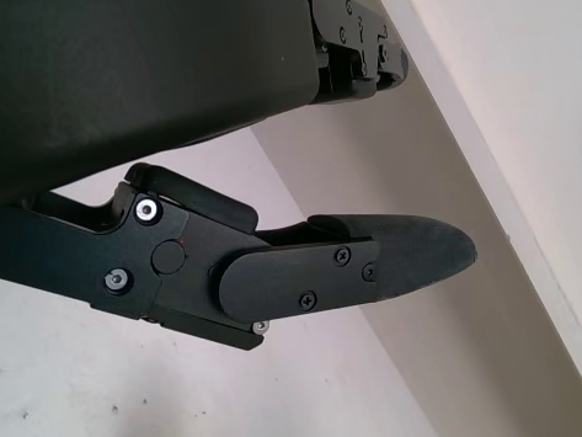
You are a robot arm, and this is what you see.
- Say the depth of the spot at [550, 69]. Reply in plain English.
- About 61.6 cm from the camera.
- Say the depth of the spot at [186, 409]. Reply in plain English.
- About 31.3 cm from the camera.
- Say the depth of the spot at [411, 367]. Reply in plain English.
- About 74.6 cm from the camera.
